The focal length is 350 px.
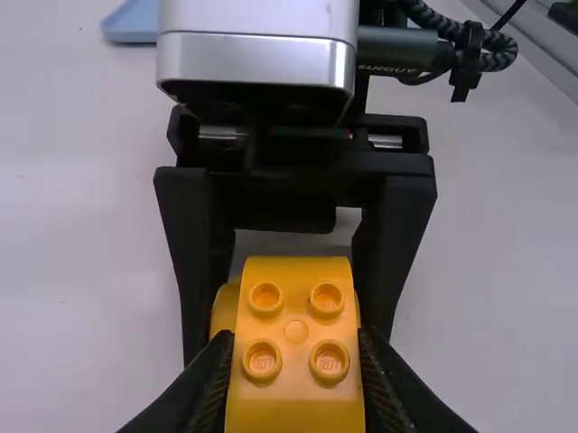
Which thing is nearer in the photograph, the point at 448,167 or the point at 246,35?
the point at 246,35

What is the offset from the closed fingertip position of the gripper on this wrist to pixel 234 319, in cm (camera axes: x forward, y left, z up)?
(2.0, 2.1, 0.2)

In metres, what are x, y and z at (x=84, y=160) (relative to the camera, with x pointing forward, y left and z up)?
(0.242, 0.147, 0.042)

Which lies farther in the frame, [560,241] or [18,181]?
[18,181]

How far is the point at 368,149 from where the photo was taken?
4.92 inches

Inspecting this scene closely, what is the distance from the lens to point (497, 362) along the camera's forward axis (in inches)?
5.96

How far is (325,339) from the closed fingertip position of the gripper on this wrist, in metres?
0.010

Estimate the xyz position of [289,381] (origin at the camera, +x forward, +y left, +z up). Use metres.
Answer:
(0.085, 0.002, -0.039)

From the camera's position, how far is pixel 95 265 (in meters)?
0.182

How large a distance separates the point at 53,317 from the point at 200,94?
5.72 inches

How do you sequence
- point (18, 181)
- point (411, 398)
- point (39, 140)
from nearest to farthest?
1. point (411, 398)
2. point (18, 181)
3. point (39, 140)

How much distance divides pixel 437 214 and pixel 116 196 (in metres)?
0.198

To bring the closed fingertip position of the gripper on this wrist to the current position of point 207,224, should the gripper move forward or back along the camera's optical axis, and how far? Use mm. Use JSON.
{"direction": "forward", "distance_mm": 26}

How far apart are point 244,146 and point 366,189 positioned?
46 mm

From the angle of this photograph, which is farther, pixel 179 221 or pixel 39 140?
pixel 39 140

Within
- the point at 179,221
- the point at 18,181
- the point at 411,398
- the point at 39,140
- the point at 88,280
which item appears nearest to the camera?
the point at 411,398

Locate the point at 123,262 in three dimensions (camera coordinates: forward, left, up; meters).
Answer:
(0.183, 0.091, -0.023)

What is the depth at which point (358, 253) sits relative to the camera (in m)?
0.153

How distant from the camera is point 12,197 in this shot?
216 millimetres

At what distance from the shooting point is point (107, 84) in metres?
0.320

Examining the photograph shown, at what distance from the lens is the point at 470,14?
1.544 ft

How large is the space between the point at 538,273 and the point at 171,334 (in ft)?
0.614

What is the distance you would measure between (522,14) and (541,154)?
237mm

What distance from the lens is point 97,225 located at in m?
0.201

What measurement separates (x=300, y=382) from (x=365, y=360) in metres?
0.017

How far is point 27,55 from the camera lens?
0.361 m

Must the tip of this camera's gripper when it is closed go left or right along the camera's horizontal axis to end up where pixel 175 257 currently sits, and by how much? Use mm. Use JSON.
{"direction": "left", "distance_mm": 42}
